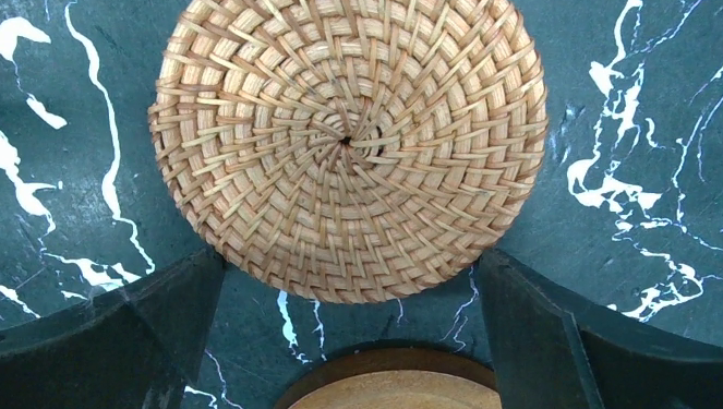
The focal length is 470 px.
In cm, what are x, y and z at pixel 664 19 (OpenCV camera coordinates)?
(7.9, -4.8, 12.0)

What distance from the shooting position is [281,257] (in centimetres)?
13.7

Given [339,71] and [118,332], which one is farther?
[339,71]

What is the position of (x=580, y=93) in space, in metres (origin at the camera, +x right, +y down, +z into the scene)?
(0.061, -0.031, 0.129)

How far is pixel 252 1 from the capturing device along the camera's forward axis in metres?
0.11

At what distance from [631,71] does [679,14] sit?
1.7cm

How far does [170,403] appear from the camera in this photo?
0.366 feet

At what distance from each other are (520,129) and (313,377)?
11.2 centimetres

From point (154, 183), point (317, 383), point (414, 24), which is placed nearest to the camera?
point (414, 24)

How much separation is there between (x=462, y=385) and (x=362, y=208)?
0.250 feet

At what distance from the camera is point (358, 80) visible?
0.398ft

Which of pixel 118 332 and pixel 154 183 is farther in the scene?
pixel 154 183

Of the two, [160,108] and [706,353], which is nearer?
[706,353]

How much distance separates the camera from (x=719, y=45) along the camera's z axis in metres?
0.12

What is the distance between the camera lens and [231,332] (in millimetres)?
167

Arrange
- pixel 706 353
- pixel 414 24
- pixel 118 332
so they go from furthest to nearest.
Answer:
pixel 414 24 → pixel 118 332 → pixel 706 353

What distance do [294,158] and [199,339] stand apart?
0.06m

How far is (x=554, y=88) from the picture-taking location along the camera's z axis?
0.13 metres

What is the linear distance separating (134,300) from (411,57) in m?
0.08

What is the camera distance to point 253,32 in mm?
117

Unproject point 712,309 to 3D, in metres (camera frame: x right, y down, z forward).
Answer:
(0.122, 0.036, 0.160)

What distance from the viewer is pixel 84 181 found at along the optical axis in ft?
0.47
